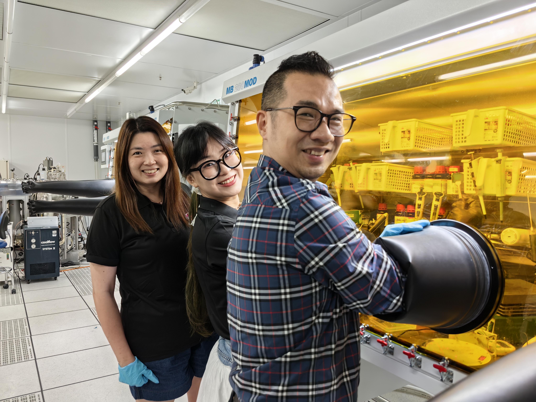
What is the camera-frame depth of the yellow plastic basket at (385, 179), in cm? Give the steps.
Opposite edges: (348, 168), (413, 171)
Actual size parallel to the image plane: about 31.3 cm
Size in the image = sqrt((413 - 348)^2 + (171 - 168)^2) = 65 px
Focal length: about 370 px
Distance = focal length * actual size / size in the image = 370 * 31.3 / 65 = 178.2 cm
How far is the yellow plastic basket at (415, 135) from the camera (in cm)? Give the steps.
Opposite edges: (380, 136), (452, 134)
Actual size parallel to the image plane: about 31.6 cm
Size in the image = sqrt((452 - 380)^2 + (136 - 134)^2) = 72 px
Distance = focal length * actual size / size in the image = 370 * 31.6 / 72 = 162.4 cm
